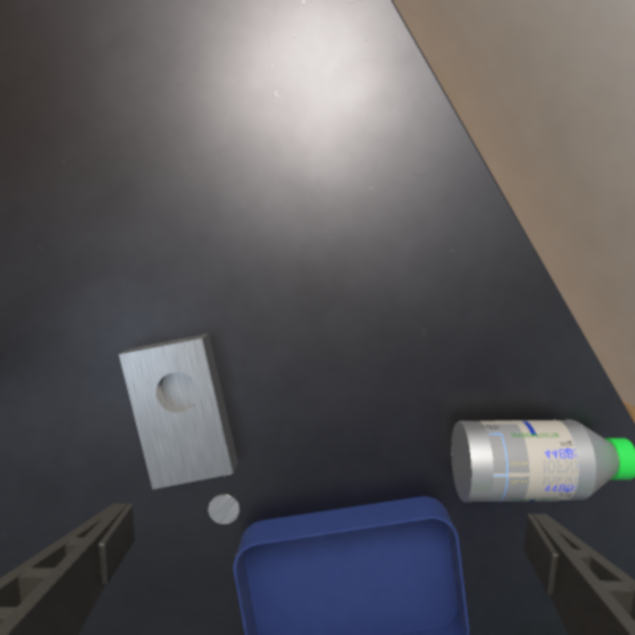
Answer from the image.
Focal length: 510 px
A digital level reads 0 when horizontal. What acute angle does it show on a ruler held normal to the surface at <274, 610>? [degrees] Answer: approximately 90 degrees
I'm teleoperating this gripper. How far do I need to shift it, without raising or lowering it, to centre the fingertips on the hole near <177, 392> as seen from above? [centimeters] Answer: approximately 12 cm
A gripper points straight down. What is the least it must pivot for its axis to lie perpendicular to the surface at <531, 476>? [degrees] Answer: approximately 1 degree
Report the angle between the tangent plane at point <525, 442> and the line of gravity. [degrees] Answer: approximately 42 degrees
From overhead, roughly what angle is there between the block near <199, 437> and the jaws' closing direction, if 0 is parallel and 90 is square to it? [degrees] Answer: approximately 78 degrees
